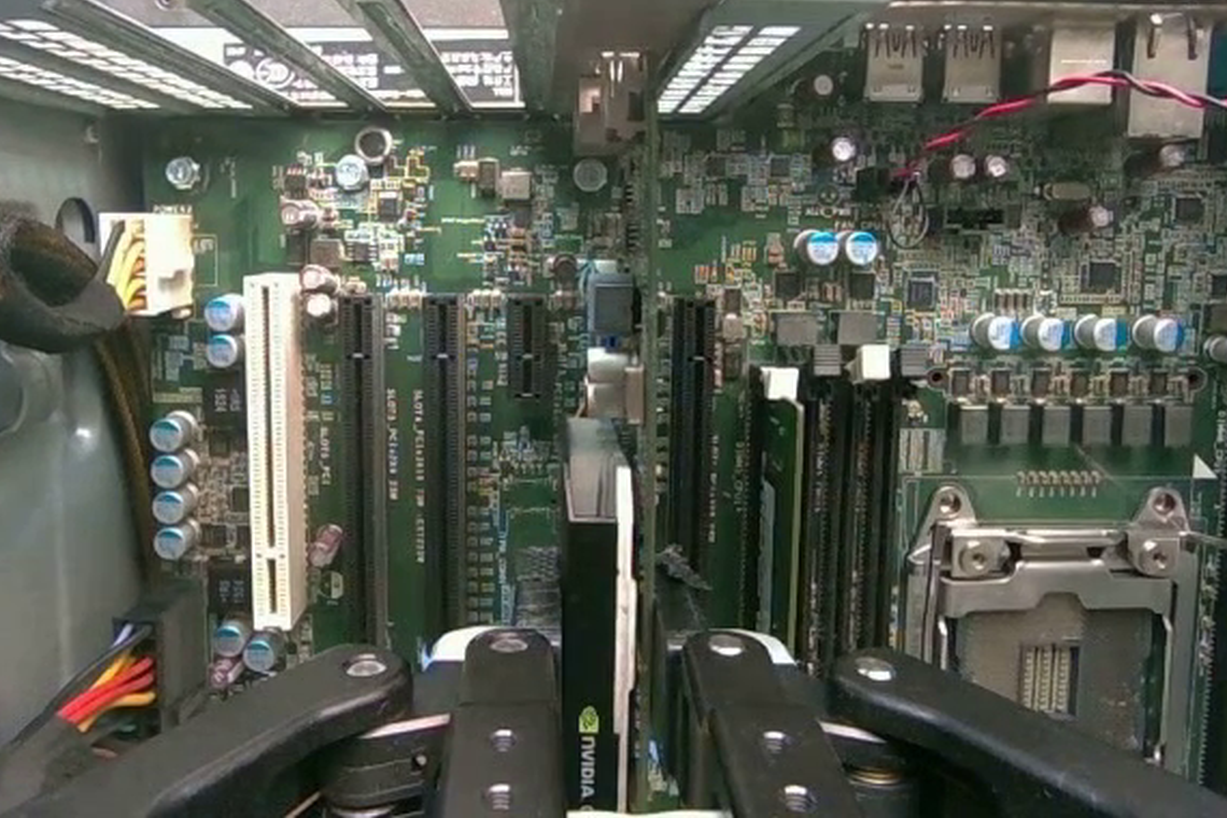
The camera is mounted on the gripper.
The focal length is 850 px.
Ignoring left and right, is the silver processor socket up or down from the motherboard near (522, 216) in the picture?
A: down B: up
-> A: down
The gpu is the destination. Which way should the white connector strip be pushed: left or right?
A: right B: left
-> A: right
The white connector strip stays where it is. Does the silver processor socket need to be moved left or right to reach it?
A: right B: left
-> B: left
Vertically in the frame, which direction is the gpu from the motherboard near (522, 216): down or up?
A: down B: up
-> A: down
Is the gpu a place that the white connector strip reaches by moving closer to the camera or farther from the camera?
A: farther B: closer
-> B: closer
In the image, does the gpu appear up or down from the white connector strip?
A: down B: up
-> A: down
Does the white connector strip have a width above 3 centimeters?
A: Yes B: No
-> B: No
